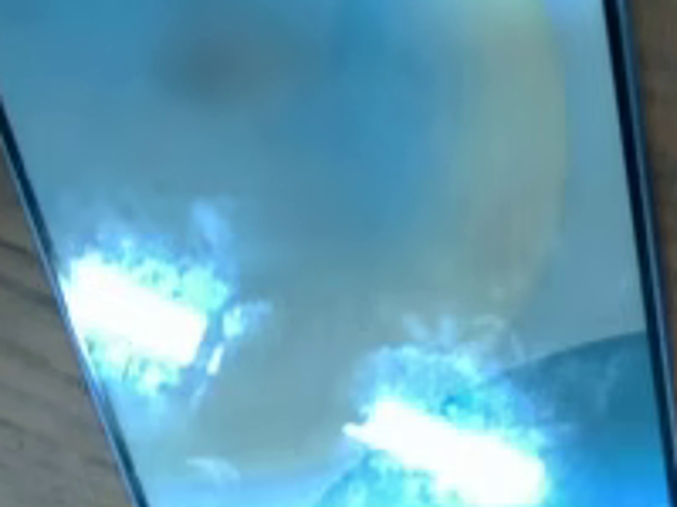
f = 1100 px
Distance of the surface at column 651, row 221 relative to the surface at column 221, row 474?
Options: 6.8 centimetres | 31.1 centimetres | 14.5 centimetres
6.8 centimetres

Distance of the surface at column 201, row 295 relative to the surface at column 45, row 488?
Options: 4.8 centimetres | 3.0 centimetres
4.8 centimetres

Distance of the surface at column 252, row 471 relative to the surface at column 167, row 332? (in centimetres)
2.4 centimetres.

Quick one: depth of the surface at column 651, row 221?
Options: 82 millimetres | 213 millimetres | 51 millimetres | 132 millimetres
132 millimetres

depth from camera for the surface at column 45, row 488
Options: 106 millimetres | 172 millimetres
172 millimetres

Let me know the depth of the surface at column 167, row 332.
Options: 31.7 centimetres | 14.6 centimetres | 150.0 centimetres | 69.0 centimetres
14.6 centimetres

